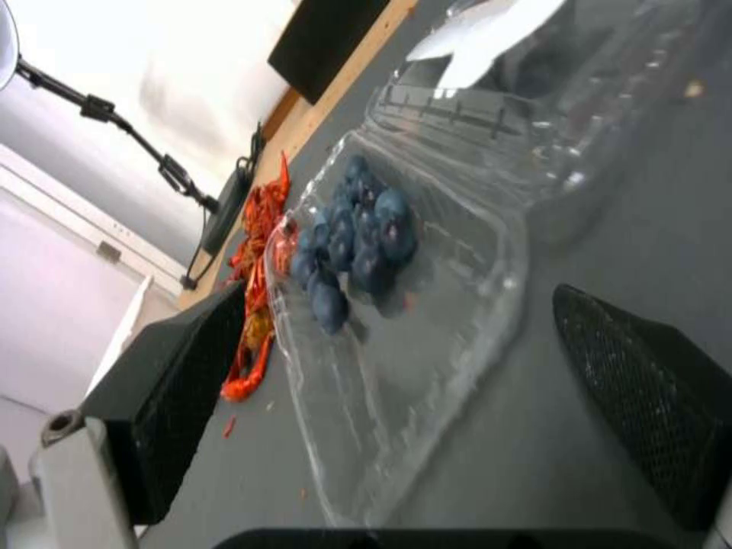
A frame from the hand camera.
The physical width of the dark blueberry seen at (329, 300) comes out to 21 millimetres.
